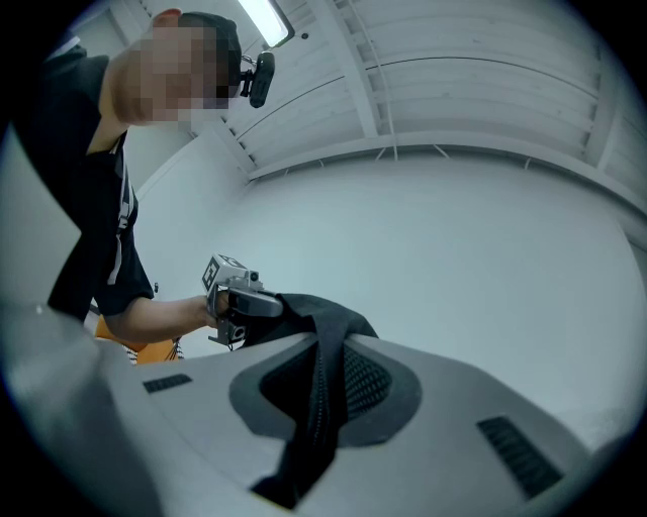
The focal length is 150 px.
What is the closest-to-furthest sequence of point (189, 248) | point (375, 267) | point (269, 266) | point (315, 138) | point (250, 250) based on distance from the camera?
point (375, 267)
point (269, 266)
point (250, 250)
point (315, 138)
point (189, 248)

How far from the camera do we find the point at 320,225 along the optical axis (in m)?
0.926

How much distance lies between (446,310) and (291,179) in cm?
173.7

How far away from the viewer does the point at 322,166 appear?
1.423m

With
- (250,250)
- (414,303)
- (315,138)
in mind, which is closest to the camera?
(414,303)

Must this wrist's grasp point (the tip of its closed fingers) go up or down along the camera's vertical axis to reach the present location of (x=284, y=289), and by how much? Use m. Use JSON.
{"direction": "down", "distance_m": 0.109}

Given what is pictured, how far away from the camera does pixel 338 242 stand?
0.789 m

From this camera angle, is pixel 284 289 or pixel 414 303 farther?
pixel 284 289

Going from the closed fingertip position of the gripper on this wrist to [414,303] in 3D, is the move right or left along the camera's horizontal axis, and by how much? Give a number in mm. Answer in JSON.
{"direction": "right", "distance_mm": 317}

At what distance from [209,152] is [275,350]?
2.608m

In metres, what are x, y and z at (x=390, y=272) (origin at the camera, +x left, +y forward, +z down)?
(-0.257, 0.587, 0.057)

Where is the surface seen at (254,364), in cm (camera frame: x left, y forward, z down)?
(3.5, 6.1, 5.1)

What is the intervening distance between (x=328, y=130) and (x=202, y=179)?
1711mm

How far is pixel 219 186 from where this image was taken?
179.1 centimetres

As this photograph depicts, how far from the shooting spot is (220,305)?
0.792 feet

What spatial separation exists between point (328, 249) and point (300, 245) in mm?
194

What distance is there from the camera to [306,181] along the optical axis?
137.0cm

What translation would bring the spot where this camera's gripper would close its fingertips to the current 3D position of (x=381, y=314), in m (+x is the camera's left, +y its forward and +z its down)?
(-0.203, 0.405, 0.150)

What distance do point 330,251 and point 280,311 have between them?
1.970ft

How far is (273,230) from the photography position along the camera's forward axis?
44.05 inches

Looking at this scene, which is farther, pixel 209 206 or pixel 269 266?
pixel 209 206

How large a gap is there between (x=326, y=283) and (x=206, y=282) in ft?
1.604

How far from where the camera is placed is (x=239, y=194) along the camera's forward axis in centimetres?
204.3

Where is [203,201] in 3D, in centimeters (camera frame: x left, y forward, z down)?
(166.2, 166.6, -76.5)

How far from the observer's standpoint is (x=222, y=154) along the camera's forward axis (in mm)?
1682

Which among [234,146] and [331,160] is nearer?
[331,160]

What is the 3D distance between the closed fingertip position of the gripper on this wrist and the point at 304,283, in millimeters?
635
